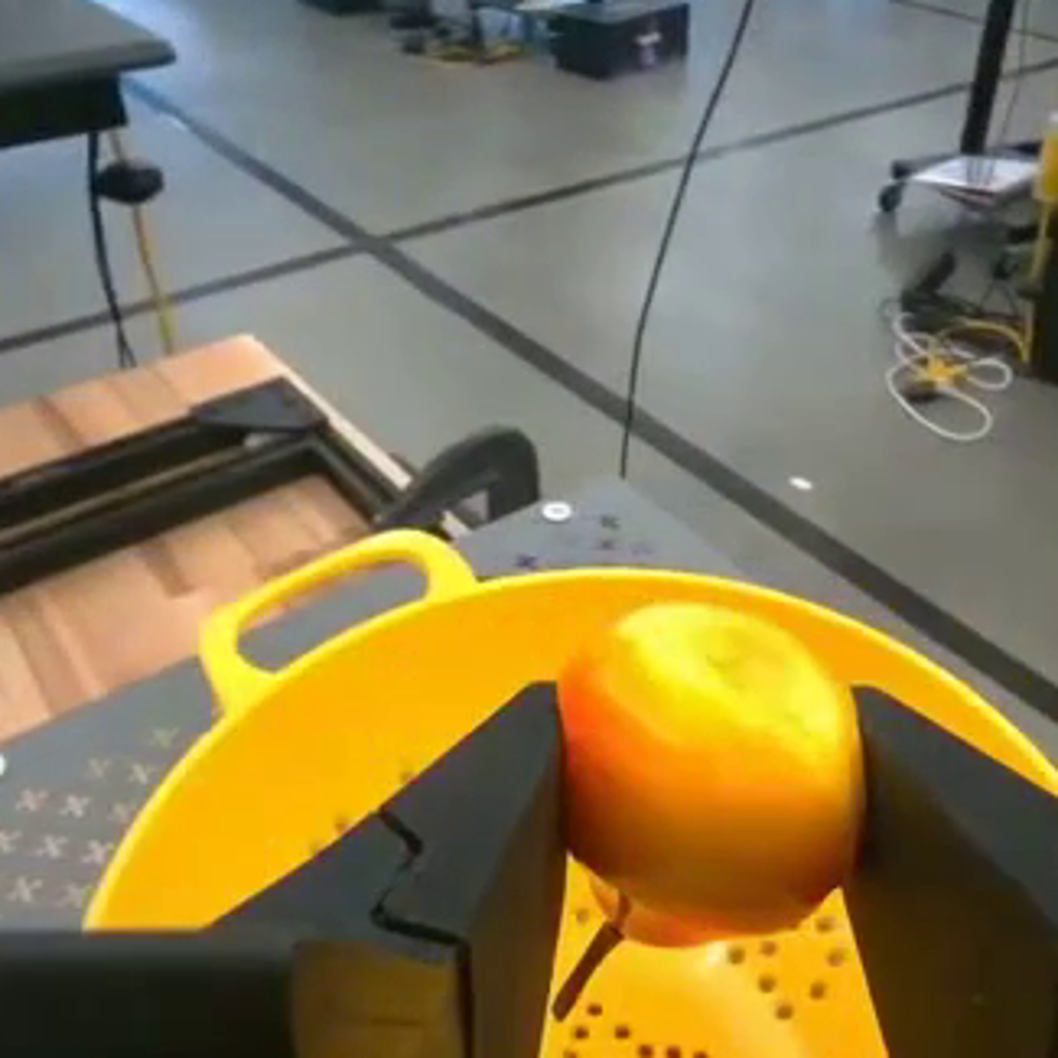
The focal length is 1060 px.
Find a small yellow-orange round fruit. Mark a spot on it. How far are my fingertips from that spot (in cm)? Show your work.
Where the fingertips would meet: at (726, 728), depth ≈ 10.9 cm
Small yellow-orange round fruit: at (711, 727), depth ≈ 8.9 cm
Forward = object depth − fingertip depth = 8.9 − 10.9 = -2.0 cm
Right of the fingertips ≈ -0.3 cm
Down from the fingertips ≈ -0.3 cm
Total distance = √(forward² + right² + down²) = √((-2.0)² + (-0.3)² + (-0.3)²) = 2.0 cm
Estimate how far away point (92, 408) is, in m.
0.672
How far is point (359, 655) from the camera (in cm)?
20.0
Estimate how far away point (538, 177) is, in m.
3.388
